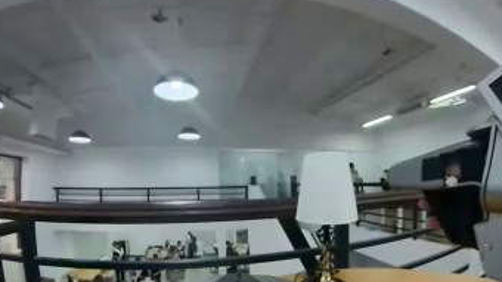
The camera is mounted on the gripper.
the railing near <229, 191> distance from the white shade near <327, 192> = 17 ft
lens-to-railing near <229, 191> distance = 19 ft
